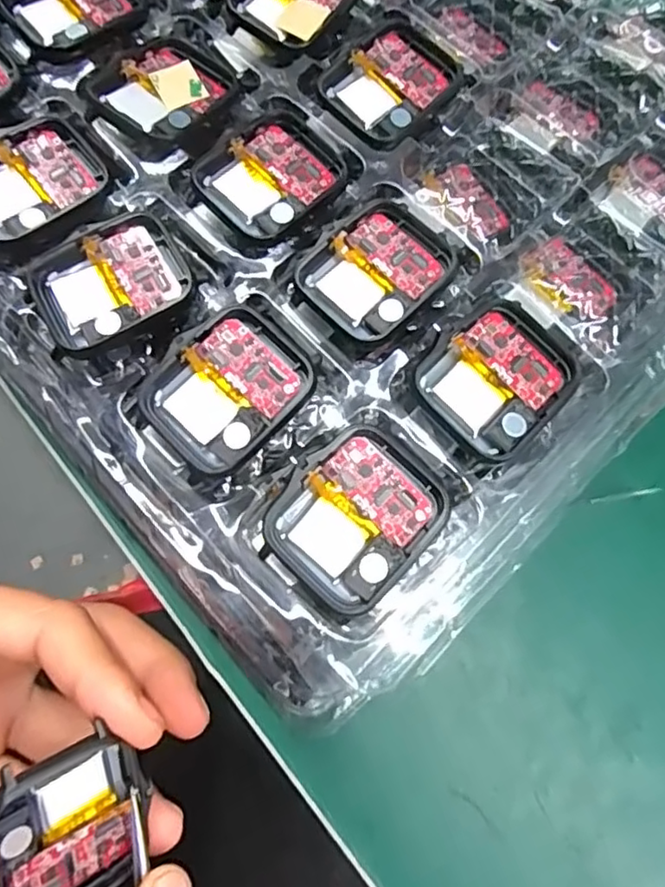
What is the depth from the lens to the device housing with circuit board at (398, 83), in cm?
20.9
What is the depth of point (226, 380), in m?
0.17
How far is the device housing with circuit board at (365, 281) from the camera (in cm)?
18.5
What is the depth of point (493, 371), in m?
0.17
